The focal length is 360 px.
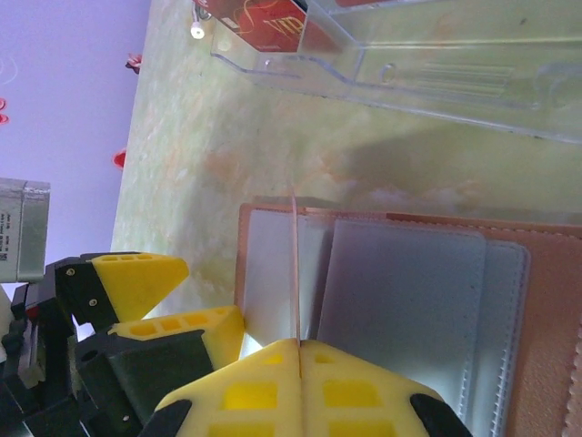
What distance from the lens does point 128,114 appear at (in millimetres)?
633

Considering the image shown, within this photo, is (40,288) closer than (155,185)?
Yes

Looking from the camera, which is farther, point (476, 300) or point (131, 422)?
point (131, 422)

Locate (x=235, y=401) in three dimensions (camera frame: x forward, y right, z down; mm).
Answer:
(72, -12, 38)

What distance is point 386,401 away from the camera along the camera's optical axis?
63mm

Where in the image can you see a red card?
(273, 23)

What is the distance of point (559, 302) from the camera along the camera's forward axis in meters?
0.078

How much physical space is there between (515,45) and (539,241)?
2.17 inches

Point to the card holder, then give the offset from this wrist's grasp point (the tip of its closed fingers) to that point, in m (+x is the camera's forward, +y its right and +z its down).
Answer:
(409, 300), offset (0.010, 0.032, -0.013)

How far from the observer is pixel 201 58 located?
0.319m

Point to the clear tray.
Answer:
(436, 64)

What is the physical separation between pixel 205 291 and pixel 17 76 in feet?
1.771

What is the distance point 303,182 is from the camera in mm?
168

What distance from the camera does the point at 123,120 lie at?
24.75 inches

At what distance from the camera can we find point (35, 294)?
0.191 m

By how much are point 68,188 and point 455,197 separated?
2.111ft

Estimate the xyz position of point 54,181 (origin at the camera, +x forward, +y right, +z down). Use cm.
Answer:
(57.5, -39.3, -6.1)

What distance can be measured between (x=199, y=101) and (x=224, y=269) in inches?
6.31

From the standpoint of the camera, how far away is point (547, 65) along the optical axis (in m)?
0.090

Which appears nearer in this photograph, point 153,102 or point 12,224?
point 12,224
